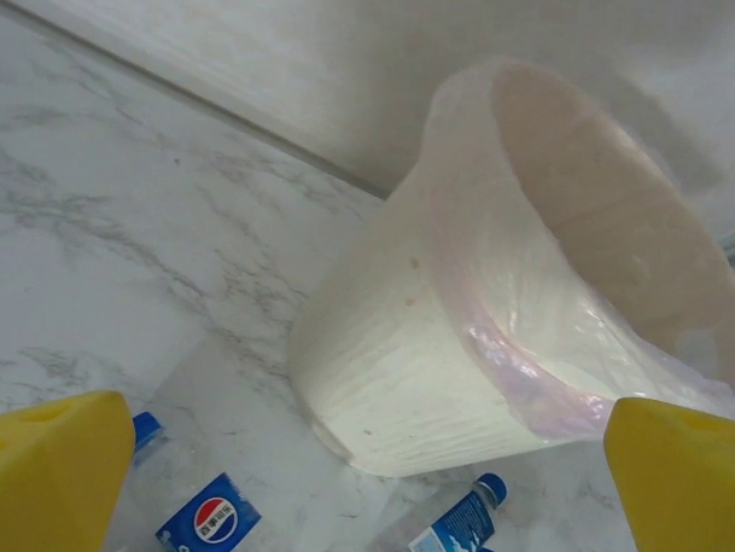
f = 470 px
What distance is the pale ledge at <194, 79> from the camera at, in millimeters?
Approximately 560 mm.
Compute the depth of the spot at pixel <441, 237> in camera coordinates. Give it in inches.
Approximately 10.5 in.
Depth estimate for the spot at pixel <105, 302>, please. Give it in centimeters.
Approximately 38.8 cm.
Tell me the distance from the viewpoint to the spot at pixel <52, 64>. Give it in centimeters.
Approximately 47.3 cm.
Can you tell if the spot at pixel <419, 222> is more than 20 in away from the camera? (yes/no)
No.
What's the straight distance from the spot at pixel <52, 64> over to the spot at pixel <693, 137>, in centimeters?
Approximately 75.8 cm.
